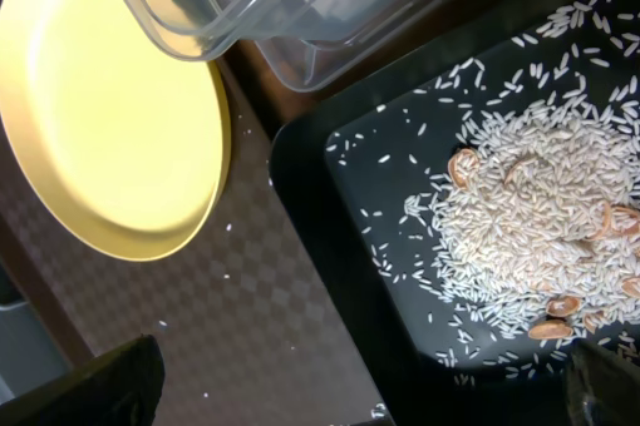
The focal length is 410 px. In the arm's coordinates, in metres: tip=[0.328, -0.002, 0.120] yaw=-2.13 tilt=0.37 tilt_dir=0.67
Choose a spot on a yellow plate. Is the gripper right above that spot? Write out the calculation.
Yellow plate: pixel (114, 110)
Going straight down, the gripper lands at: (444, 221)
Gap right in the image ≈ -0.219 m
Gap up in the image ≈ 0.052 m
Image right, in the arm's axes = (cos(yaw), sin(yaw)) = (cos(-2.13), sin(-2.13)) = (-0.531, -0.848)
Image up, in the arm's axes = (-sin(yaw), cos(yaw)) = (0.848, -0.531)
Move = gap right · image right + gap up · image up = -0.219 · (-0.531, -0.848) + 0.052 · (0.848, -0.531) = (0.160, 0.158) m
Goal = tip + move = (0.328, -0.002) + (0.160, 0.158) = (0.488, 0.156) m
Distance to move = √(0.160² + 0.158²) = 0.225 m
Lined up (within 0.02 m)? 0.225 ≥ 0.02, so no
